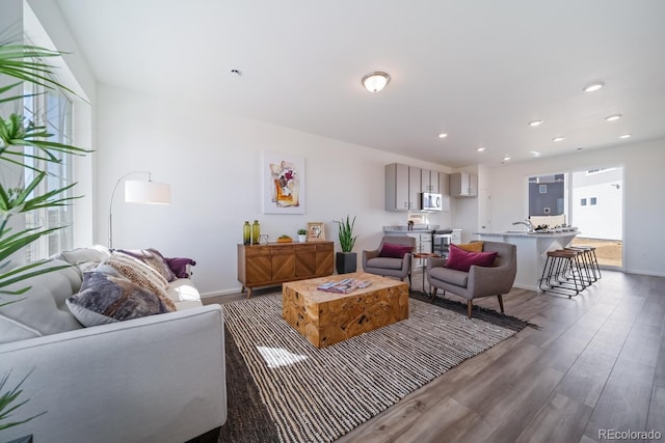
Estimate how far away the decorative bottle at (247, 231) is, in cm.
368.0
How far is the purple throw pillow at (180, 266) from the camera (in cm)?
280.5
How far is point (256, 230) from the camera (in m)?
3.738
